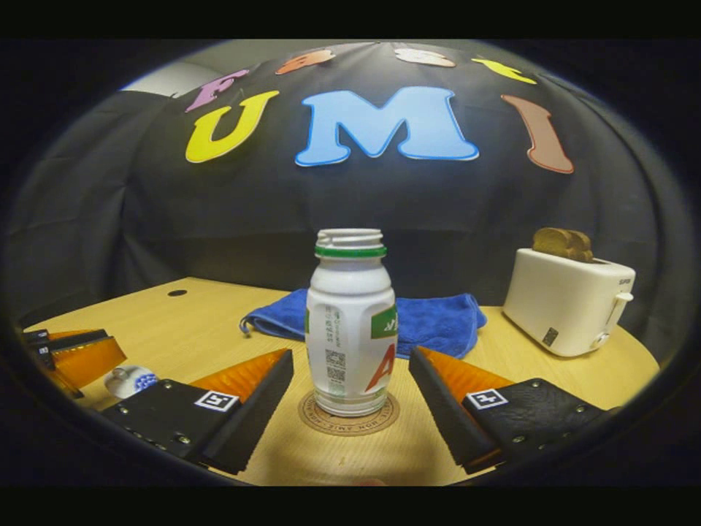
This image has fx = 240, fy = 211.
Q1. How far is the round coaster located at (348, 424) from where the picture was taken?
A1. 14.6 cm

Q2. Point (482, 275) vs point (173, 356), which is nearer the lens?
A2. Point (173, 356)

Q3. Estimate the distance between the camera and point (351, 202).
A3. 45.5 cm

